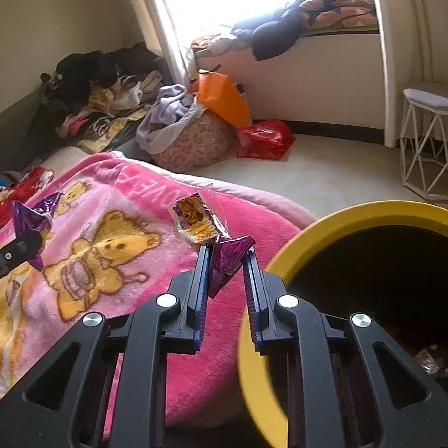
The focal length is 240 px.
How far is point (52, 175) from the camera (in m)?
0.898
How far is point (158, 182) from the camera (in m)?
0.456
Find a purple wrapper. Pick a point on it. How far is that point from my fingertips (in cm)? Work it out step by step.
Where the fingertips would meet: pixel (229, 261), depth ≈ 12.9 cm
Purple wrapper: pixel (227, 256), depth ≈ 11.5 cm
Forward = object depth − fingertip depth = 11.5 − 12.9 = -1.4 cm
Right of the fingertips ≈ -0.1 cm
Down from the fingertips ≈ -0.6 cm
Distance = √(forward² + right² + down²) = √((-1.4)² + (-0.1)² + (-0.6)²) = 1.5 cm
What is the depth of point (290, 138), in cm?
150.7
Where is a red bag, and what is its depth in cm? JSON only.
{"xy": [268, 139], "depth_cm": 141.4}
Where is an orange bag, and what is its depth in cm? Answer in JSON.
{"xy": [218, 94], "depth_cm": 140.7}
